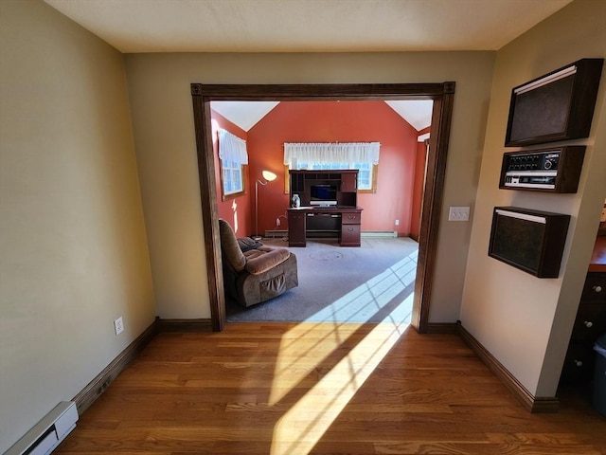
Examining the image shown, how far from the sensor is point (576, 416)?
1465 mm

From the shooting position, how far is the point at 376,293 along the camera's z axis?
305 cm

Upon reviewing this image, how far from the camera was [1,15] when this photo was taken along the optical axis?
110 cm

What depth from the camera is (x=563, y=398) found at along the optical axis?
1.58 m

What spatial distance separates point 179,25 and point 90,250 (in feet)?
4.85

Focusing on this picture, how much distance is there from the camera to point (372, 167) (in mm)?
5746

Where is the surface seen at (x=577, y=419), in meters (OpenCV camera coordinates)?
(1.58, 1.11, 1.45)

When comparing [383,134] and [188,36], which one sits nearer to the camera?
[188,36]

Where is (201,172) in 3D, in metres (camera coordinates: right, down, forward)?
(-0.81, -0.43, 1.99)

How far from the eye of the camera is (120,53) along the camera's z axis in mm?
1813

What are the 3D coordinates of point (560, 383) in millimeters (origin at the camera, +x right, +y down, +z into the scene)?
(1693, 1026, 1650)

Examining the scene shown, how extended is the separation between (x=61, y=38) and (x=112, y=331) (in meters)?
1.80

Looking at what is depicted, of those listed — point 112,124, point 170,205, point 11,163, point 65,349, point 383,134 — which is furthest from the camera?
point 383,134

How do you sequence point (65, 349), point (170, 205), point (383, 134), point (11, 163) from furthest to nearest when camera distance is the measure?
1. point (383, 134)
2. point (170, 205)
3. point (65, 349)
4. point (11, 163)

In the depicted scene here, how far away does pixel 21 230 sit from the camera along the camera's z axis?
1187 millimetres

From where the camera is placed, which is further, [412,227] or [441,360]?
[412,227]

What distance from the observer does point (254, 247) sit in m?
3.29

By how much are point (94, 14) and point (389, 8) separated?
162cm

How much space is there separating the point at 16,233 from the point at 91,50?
120 cm

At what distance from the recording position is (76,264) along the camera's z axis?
4.84ft

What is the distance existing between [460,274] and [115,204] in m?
2.78

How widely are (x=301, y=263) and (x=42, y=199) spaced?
325 cm

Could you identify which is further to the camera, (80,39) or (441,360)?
(441,360)
